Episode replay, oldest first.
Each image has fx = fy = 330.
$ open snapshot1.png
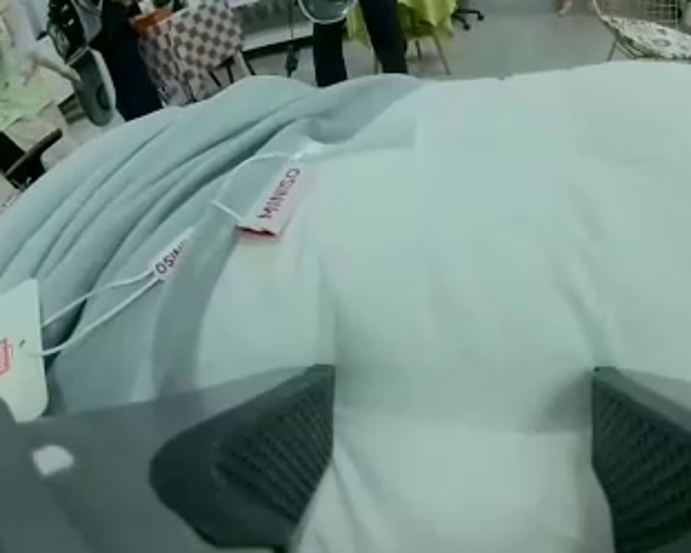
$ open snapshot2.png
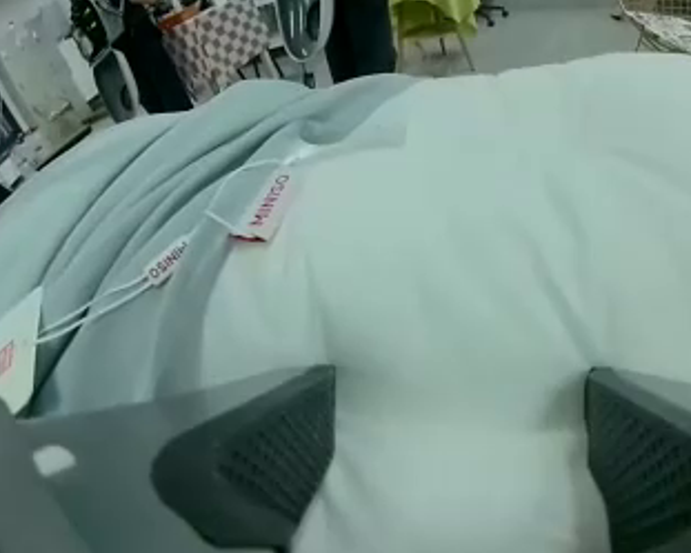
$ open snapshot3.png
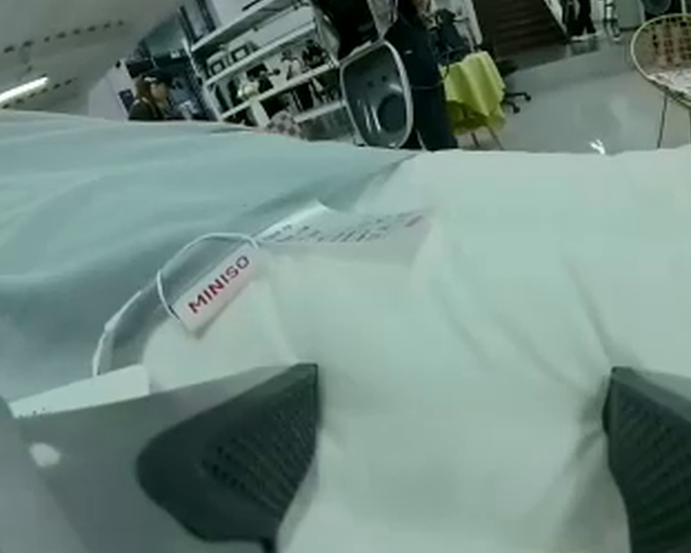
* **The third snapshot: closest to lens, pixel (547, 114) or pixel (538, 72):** pixel (547, 114)
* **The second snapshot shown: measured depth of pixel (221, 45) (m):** 1.97
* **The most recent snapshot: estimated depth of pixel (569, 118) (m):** 1.96
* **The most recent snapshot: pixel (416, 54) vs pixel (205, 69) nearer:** pixel (416, 54)
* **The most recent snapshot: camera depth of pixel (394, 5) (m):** 1.01
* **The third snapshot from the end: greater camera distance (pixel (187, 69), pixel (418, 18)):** pixel (187, 69)
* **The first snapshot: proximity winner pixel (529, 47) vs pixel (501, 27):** pixel (529, 47)
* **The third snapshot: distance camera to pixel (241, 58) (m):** 3.38
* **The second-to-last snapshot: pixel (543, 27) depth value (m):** 1.96
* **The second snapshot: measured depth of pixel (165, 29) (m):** 1.91
